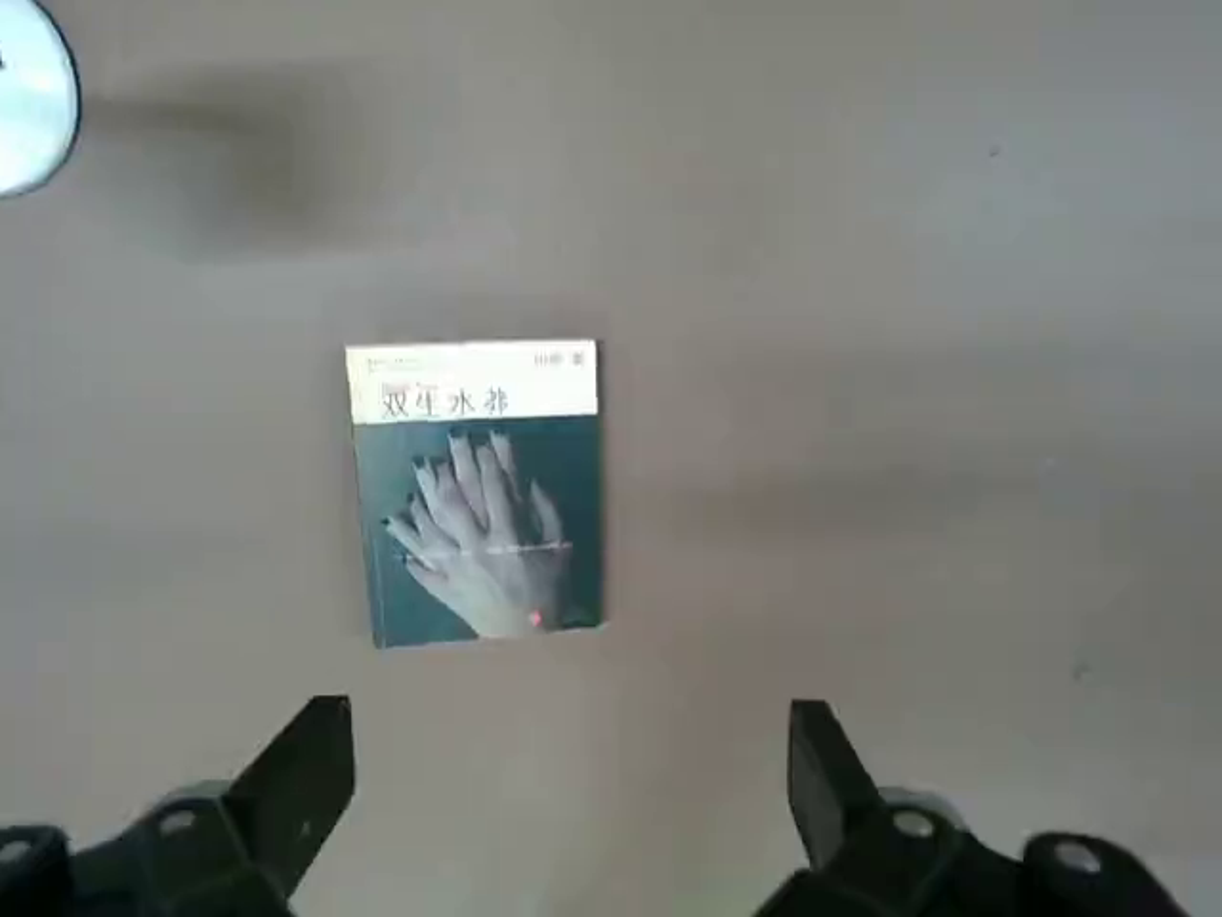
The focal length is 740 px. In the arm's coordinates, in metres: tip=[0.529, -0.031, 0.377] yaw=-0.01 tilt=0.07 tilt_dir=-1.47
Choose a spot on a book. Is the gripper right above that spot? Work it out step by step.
Book: at (478, 440)
Spot straight below the gripper: (607, 434)
Error right in the image ≈ -0.087 m
Error up in the image ≈ 0.000 m
Image right, in the arm's axes = (cos(yaw), sin(yaw)) = (cos(-0.01), sin(-0.01)) = (1.000, -0.010)
Image up, in the arm's axes = (-sin(yaw), cos(yaw)) = (0.010, 1.000)
Move = error right × image right + error up × image up = -0.087 × (1.000, -0.010) + 0.000 × (0.010, 1.000) = (-0.087, 0.001) m
Goal = tip + move = (0.529, -0.031) + (-0.087, 0.001) = (0.442, -0.030) m
Distance to move = √((-0.087)² + 0.001²) = 0.087 m
Lined up (within 0.02 m)? 0.087 ≥ 0.02, so no
